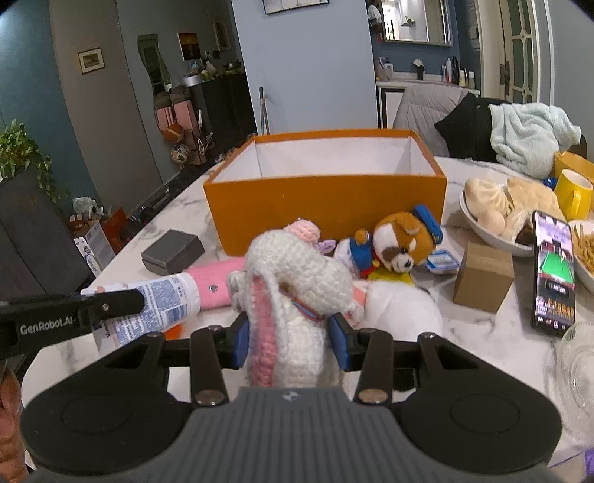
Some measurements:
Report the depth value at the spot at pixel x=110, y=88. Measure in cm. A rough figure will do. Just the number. 171
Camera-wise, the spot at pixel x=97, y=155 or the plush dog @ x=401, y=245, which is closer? plush dog @ x=401, y=245
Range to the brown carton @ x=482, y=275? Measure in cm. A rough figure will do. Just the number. 24
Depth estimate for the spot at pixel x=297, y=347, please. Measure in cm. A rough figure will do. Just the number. 11
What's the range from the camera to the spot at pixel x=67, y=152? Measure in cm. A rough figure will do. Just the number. 145
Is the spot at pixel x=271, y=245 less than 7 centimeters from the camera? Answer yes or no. No.
